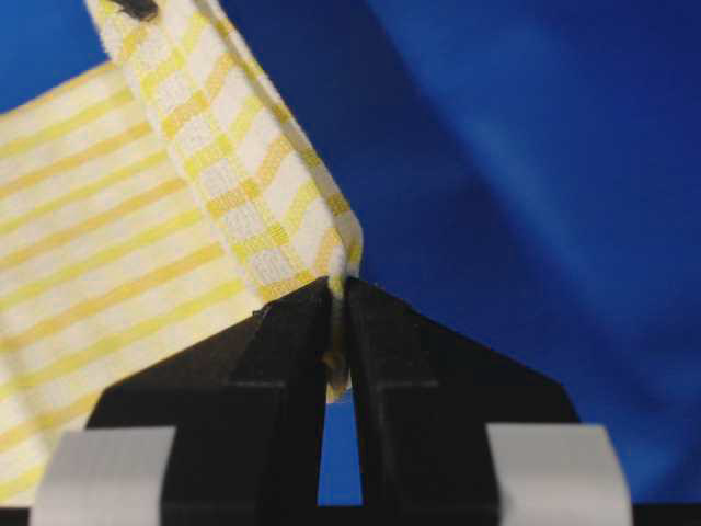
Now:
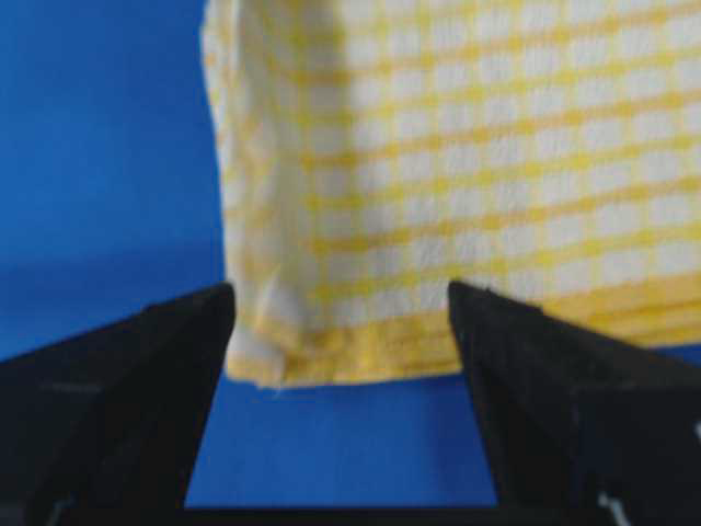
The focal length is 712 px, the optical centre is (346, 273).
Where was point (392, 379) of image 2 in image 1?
out of view
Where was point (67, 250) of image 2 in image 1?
out of view
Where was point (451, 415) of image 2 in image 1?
out of view
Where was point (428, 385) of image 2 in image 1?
out of view
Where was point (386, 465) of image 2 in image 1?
out of view
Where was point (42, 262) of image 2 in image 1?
out of view
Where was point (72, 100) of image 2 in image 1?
out of view
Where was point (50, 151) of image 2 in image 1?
out of view
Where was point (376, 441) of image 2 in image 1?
out of view
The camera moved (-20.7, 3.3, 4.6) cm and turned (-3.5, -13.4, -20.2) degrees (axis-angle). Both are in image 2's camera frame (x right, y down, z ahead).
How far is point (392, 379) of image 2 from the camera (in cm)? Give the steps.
Same point in image 1: out of view, so can't triangulate
Estimated depth ≈ 20.3 cm
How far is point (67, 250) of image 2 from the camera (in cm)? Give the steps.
Same point in image 1: out of view, so can't triangulate
Estimated depth ≈ 23.2 cm
